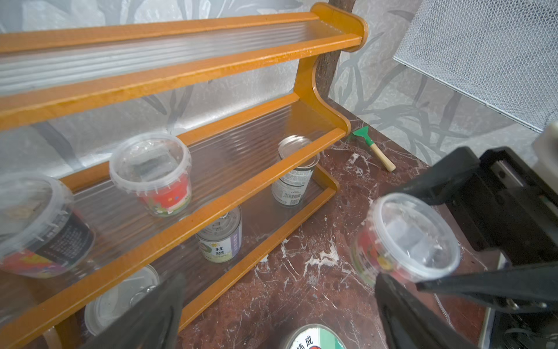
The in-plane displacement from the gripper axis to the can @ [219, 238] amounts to 8 cm left and 11 cm down.
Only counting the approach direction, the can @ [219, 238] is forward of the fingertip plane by 15 cm.
